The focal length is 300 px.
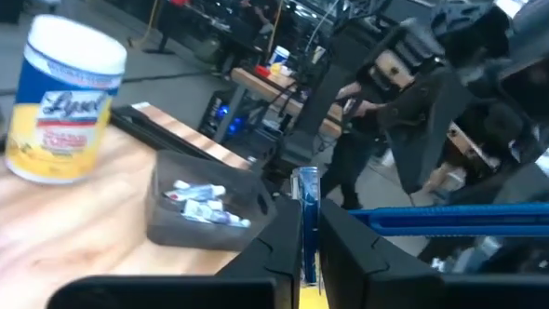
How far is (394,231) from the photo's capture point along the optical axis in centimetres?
10.7

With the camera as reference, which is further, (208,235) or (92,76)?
(208,235)

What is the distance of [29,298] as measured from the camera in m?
0.308

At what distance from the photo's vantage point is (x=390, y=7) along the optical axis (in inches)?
16.30

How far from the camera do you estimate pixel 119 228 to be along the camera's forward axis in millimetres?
434

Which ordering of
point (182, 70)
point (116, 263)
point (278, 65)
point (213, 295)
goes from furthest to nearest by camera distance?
point (182, 70) → point (278, 65) → point (116, 263) → point (213, 295)

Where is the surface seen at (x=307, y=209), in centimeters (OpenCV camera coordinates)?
(1.1, 1.8, 10.0)

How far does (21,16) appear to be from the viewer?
10.809 feet

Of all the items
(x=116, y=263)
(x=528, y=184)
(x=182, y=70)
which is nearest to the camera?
(x=528, y=184)

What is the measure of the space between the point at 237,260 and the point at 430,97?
175 mm

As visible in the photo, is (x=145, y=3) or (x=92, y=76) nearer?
(x=92, y=76)

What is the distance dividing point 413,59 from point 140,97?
3.169m

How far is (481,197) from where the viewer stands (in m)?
0.195

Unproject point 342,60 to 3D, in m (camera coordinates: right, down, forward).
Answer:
(0.122, -0.168, 0.531)

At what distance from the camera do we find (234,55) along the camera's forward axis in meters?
4.484

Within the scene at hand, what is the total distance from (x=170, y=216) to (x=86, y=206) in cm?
12.8

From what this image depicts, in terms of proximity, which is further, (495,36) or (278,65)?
(278,65)

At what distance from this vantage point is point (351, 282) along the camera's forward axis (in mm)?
65

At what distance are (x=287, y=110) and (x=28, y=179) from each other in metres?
1.552

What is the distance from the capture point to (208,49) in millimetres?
4513

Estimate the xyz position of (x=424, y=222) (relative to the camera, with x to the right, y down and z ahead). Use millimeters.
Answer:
(53, 24, 104)

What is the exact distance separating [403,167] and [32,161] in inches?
18.46

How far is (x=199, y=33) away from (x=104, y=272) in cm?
462.0
